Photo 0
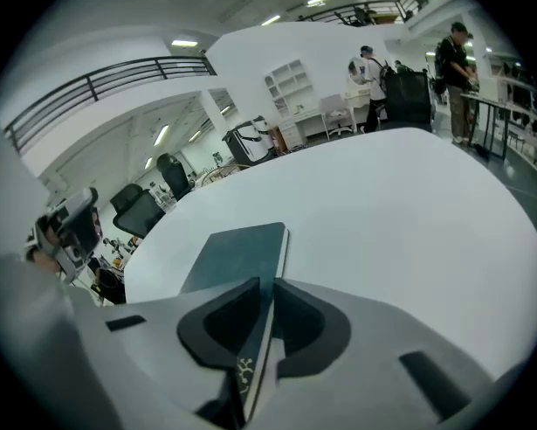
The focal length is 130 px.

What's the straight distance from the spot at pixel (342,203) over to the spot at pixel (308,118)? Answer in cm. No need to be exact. 372 centimeters
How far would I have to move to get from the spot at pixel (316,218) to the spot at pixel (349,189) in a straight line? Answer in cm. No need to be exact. 7 centimeters
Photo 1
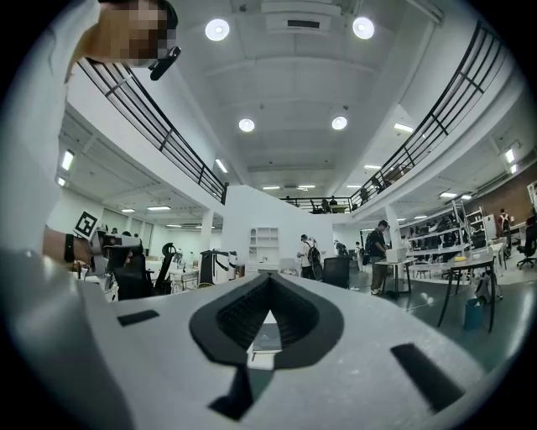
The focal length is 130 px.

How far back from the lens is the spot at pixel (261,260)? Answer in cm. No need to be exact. 395 centimeters
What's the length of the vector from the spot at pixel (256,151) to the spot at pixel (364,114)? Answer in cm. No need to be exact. 522 centimeters
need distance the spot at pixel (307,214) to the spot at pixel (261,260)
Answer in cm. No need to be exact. 224 centimeters
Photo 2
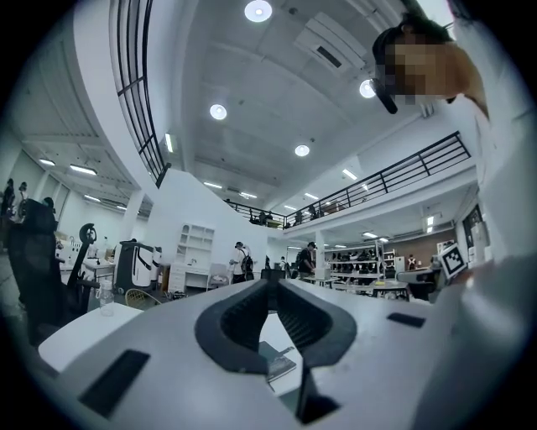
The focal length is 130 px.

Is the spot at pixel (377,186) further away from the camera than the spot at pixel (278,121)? no
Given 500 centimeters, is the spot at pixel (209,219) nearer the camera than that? yes
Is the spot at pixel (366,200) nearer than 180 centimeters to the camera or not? no
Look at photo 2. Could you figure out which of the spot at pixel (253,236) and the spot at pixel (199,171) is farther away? the spot at pixel (199,171)
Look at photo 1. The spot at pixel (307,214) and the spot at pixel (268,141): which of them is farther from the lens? the spot at pixel (268,141)
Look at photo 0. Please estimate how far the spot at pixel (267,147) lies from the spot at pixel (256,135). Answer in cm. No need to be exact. 50 centimeters
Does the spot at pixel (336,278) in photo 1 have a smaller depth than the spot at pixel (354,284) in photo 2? yes
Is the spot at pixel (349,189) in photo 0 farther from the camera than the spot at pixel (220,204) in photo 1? no
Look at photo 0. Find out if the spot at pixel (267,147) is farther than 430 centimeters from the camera no
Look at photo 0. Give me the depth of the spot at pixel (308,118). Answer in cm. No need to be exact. 284 centimeters
